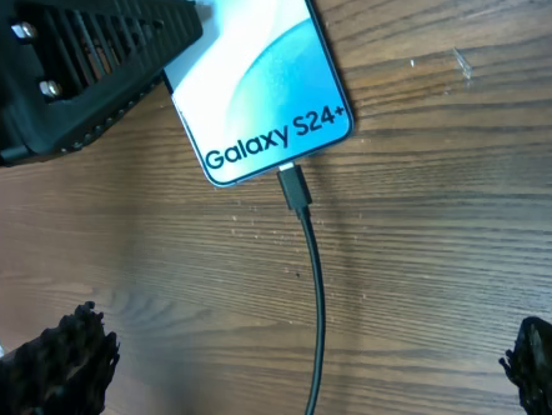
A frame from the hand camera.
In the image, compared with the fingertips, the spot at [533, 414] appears lower.
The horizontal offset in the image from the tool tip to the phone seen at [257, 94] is 0.031 m left.
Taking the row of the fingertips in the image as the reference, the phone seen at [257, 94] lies above it.
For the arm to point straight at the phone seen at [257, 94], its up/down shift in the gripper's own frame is 0.030 m up.
